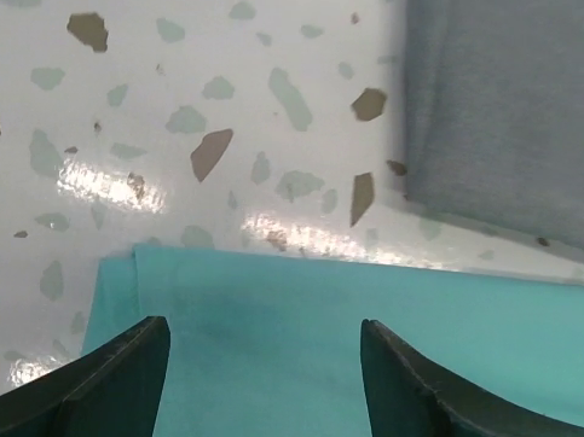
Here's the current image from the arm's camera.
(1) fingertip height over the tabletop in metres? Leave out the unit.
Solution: 0.070
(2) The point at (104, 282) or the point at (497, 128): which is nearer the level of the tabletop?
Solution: point at (104, 282)
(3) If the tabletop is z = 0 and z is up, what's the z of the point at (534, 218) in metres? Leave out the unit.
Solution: 0.027
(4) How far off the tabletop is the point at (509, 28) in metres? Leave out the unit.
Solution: 0.029
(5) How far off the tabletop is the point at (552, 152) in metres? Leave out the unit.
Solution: 0.027
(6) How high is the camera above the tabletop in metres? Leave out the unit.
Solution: 0.217
